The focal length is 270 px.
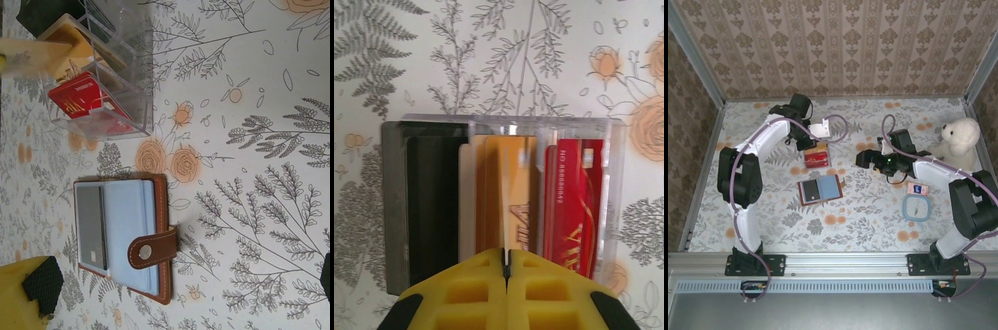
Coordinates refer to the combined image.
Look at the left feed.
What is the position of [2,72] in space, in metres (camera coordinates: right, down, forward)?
(-0.127, -0.073, 0.221)

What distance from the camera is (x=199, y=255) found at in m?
0.198

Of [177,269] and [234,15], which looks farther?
[177,269]

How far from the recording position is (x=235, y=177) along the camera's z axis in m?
0.173

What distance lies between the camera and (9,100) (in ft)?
1.802

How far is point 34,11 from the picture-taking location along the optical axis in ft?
0.755

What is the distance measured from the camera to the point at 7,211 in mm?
579

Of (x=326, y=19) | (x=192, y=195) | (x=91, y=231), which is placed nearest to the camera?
(x=326, y=19)

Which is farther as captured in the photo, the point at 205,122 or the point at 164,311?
the point at 164,311

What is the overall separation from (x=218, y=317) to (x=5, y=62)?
9.49 inches

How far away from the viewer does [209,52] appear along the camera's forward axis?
7.31 inches

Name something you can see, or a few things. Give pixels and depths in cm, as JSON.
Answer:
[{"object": "grey credit card", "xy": [91, 227], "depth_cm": 29.4}]

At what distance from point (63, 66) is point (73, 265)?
242 millimetres

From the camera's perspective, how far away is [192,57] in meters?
0.198

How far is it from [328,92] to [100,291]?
0.968 feet

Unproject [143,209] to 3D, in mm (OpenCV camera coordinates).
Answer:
(-18, 37, 228)

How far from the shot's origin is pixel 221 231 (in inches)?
7.17

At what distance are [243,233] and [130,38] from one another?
0.174 meters
